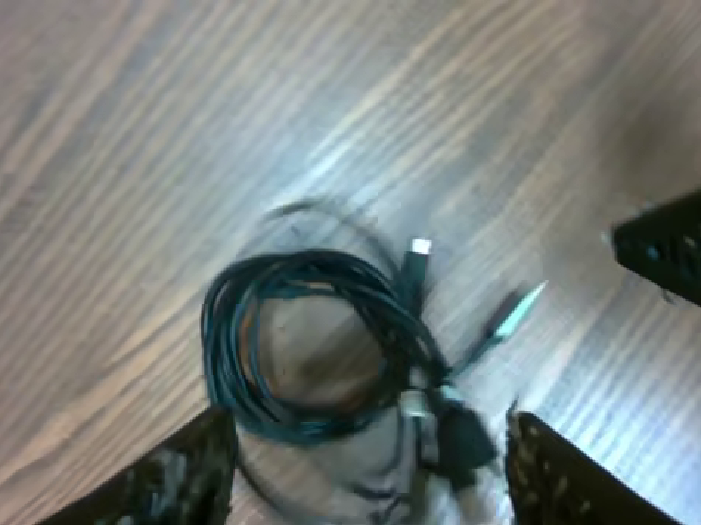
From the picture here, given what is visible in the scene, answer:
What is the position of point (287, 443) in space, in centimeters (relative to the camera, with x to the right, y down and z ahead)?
(-3.2, 9.1, 24.4)

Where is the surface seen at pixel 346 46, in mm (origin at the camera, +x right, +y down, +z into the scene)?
(-2, -112, 248)

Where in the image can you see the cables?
(226,351)

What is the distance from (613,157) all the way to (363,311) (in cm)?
15.6

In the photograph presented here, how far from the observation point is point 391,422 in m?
0.245

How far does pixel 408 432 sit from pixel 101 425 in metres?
0.154

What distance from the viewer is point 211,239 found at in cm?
24.7

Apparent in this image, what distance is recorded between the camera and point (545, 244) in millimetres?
246

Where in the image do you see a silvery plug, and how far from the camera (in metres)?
(419, 258), 0.246 metres

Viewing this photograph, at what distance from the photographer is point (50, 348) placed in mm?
246

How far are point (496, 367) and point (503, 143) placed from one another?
11.7 cm

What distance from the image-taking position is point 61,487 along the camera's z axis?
0.804 feet

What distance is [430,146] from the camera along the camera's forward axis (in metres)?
0.247

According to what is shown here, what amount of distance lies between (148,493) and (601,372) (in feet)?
0.798

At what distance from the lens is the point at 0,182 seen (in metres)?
0.248

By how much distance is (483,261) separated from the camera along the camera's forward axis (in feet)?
0.807
